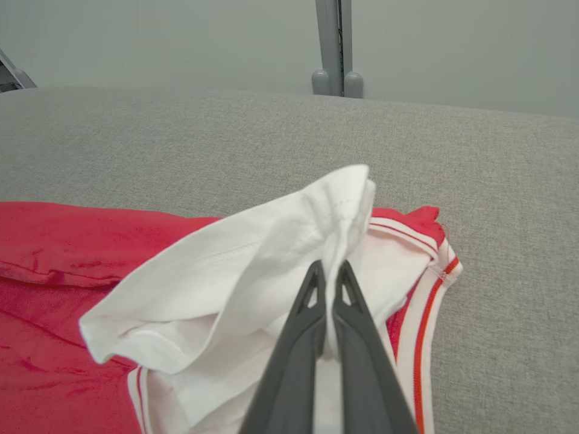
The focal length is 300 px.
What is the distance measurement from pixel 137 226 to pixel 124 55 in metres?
0.776

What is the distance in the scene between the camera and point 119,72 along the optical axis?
84.0cm

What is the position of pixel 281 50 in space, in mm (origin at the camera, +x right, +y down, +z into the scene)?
(-16, -347, 623)

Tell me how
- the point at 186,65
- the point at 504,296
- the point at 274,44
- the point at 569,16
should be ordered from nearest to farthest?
1. the point at 504,296
2. the point at 569,16
3. the point at 274,44
4. the point at 186,65

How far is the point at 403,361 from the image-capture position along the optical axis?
142 millimetres

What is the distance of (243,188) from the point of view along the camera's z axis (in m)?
0.241

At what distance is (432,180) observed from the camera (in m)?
0.219

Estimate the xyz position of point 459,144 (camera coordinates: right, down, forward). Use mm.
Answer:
(147, -63, 245)

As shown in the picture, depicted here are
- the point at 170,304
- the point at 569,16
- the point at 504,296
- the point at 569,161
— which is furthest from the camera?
the point at 569,16

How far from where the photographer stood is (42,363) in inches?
6.73

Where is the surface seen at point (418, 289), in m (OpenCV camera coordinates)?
(0.073, 0.041, 0.162)

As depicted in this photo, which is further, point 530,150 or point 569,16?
point 569,16

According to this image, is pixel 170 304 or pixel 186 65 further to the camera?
pixel 186 65

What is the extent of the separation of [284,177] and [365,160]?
0.068 m

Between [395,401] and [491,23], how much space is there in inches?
23.95

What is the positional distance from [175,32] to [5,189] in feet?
1.757

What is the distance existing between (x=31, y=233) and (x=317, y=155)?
0.702ft

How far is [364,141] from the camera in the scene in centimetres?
26.3

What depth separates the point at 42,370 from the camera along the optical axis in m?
0.169

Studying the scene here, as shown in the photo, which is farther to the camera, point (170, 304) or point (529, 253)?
point (529, 253)

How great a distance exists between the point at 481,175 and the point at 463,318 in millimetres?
121

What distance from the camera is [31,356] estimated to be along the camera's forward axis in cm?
17.4

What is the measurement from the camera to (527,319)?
0.480 ft
